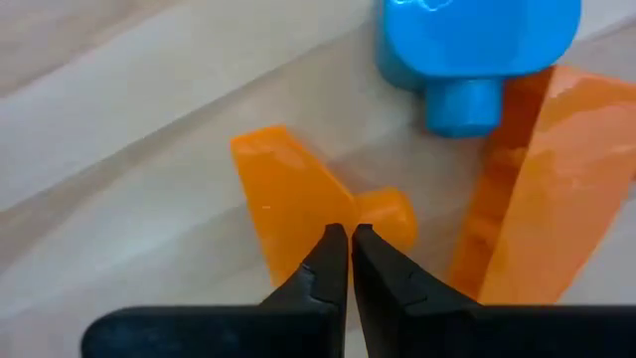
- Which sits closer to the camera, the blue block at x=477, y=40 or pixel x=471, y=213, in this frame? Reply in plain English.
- The blue block at x=477, y=40, it seems.
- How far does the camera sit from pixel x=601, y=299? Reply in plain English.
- 5.8 in, roughly.
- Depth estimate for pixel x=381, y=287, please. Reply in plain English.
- Close to 2.8 in.
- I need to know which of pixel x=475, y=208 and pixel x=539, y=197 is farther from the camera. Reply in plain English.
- Pixel x=475, y=208 sits farther back.
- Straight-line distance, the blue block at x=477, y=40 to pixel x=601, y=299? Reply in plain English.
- Straight line: 5.3 in.
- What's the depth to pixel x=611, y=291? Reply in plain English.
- The depth is 5.8 in.
